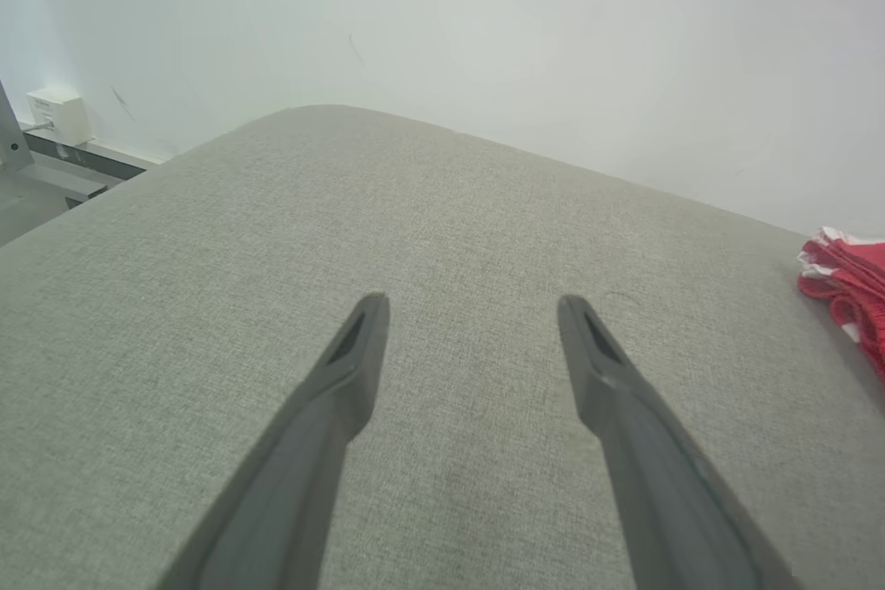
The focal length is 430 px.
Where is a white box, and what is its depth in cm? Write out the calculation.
Location: (57, 113)
Edges: (51, 87), (67, 143)
Size in pixels = √((67 − 51)² + (143 − 87)²) = 58 px
Physical size ≈ 10.5 cm
Depth = focal length × physical size ÷ size in pixels = 430 × 10.5 ÷ 58 = 77.8 cm
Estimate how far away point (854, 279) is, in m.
0.266
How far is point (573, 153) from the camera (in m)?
0.620
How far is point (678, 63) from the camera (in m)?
0.531
